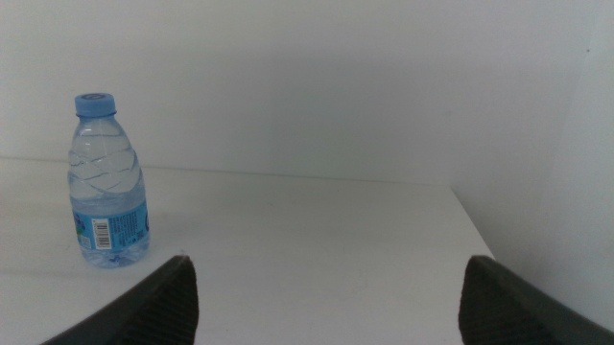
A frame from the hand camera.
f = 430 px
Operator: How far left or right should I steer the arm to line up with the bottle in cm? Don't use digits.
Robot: nineteen centimetres to the left
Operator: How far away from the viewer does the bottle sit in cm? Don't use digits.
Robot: thirty-nine centimetres
